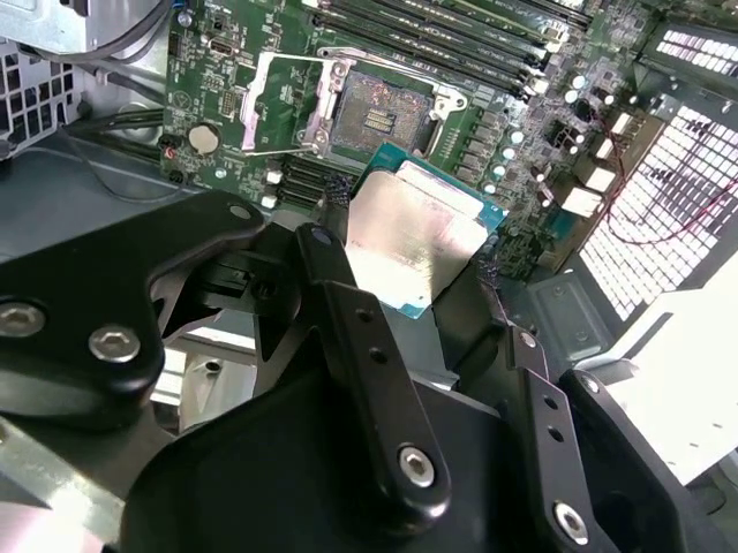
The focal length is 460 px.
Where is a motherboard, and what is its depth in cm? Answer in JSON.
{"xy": [288, 91], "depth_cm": 30.3}
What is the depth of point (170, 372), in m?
0.49
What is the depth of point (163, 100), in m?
0.32
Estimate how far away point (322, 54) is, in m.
0.29
